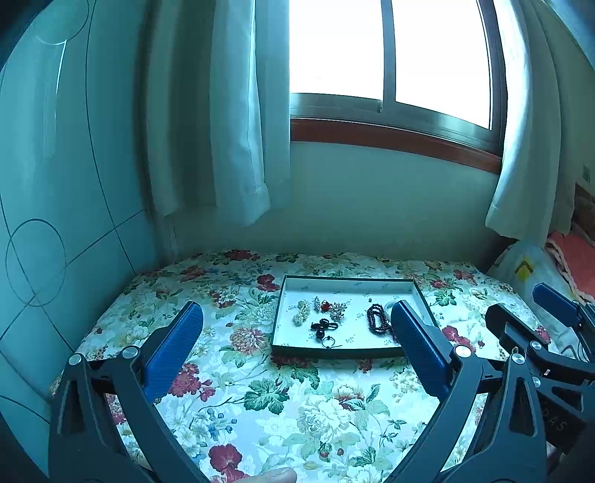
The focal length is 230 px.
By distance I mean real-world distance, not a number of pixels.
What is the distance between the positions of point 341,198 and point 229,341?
0.529 m

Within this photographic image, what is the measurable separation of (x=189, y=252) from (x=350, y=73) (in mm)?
904

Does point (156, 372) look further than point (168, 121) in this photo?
No

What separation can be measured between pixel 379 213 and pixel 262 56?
594mm

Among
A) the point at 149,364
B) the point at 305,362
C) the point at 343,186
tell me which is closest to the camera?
the point at 149,364

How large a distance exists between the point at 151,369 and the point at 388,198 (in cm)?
75.1

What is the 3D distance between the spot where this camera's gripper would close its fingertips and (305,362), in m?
0.298

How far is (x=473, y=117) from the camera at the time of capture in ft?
2.086

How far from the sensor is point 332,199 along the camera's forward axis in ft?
2.342

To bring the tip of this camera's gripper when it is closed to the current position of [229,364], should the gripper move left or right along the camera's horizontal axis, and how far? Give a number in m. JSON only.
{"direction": "left", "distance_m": 0.120}

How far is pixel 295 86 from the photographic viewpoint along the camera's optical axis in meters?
0.688

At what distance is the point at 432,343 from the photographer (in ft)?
0.245

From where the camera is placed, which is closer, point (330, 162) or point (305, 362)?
point (305, 362)

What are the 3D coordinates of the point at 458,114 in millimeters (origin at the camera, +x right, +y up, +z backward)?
(645, 505, -646)

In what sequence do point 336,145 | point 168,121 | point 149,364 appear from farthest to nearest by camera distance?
1. point 336,145
2. point 168,121
3. point 149,364

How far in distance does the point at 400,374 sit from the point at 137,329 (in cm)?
54.2

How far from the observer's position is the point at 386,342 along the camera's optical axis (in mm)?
397

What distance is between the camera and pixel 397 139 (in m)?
0.614

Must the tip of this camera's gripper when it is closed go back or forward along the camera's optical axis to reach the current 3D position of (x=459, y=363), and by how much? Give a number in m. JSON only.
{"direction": "back", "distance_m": 0.071}

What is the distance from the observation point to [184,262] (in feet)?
2.204

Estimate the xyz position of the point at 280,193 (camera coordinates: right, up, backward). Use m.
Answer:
(-0.046, 0.129, -0.632)

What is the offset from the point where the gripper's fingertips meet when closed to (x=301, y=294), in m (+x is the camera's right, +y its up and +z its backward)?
(0.010, -0.095, -0.402)

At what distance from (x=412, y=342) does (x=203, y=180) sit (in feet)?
2.262

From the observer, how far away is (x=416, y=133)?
597mm

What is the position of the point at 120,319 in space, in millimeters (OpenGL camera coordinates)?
(-420, -189, -399)

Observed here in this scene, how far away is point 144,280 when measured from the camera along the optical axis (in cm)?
54.5

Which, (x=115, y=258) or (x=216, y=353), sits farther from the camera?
(x=115, y=258)
